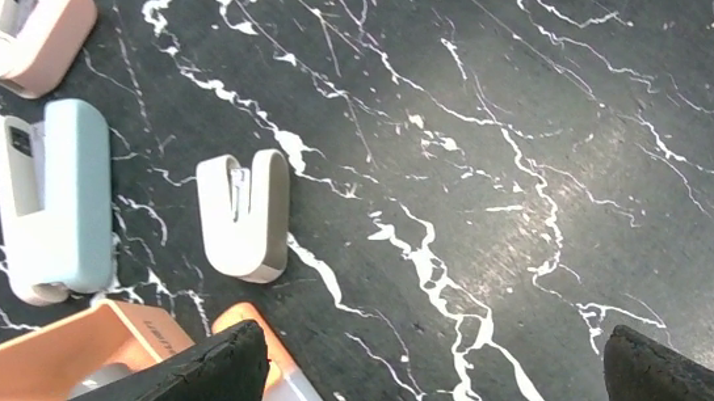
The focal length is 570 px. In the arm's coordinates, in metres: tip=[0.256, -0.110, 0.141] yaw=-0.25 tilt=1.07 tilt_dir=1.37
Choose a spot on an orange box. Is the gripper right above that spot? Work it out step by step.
Orange box: at (5, 383)
Going straight down, the gripper lands at: (464, 351)
Error right in the picture ≈ -0.191 m
Error up in the picture ≈ -0.015 m
Picture right, in the arm's axes = (cos(yaw), sin(yaw)) = (cos(-0.25), sin(-0.25)) = (0.969, -0.247)
Picture up, in the arm's axes = (-sin(yaw), cos(yaw)) = (0.247, 0.969)
Move = error right × picture right + error up × picture up = -0.191 × (0.969, -0.247) + (-0.015) × (0.247, 0.969) = (-0.189, 0.033) m
Target = tip + move = (0.256, -0.110) + (-0.189, 0.033) = (0.067, -0.077) m
Distance to move = √((-0.189)² + 0.033²) = 0.192 m
Lined up (within 0.02 m)? 0.192 ≥ 0.02, so no
